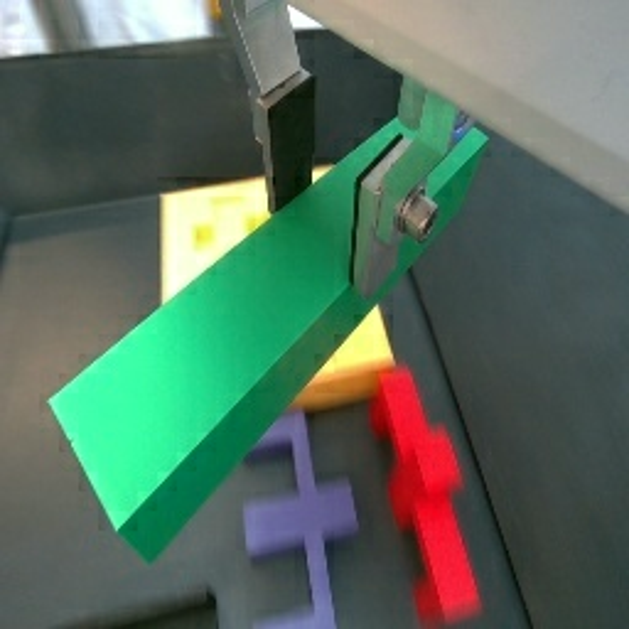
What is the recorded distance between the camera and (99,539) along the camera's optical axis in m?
0.360

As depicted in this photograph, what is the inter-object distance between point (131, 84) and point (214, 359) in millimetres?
456

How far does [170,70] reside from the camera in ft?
1.552

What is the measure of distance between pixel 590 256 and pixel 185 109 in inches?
18.88

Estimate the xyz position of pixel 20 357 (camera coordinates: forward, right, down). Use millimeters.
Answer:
(441, -333, 38)

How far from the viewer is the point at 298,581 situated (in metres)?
0.351

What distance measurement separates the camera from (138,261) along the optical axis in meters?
0.508

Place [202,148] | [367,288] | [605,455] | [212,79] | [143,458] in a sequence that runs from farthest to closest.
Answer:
1. [202,148]
2. [212,79]
3. [605,455]
4. [367,288]
5. [143,458]

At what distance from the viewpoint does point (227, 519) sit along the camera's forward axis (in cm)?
37.2

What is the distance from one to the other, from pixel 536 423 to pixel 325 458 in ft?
0.678

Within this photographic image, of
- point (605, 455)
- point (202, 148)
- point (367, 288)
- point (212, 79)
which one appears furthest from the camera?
point (202, 148)

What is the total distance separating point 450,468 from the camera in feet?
0.983

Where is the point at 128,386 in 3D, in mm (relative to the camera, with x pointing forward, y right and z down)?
(118, -55, 17)

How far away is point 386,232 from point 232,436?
0.071m

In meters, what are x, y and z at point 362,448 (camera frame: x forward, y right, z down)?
(0.408, 0.058, 0.107)

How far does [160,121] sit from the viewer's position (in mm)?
506

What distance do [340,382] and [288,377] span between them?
10.23 inches

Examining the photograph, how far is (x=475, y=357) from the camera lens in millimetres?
422

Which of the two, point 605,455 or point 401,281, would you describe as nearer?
point 605,455

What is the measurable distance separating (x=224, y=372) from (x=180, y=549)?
0.295m

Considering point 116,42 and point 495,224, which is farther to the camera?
point 116,42

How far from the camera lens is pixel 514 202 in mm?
422

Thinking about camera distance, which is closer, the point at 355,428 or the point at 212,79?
the point at 355,428
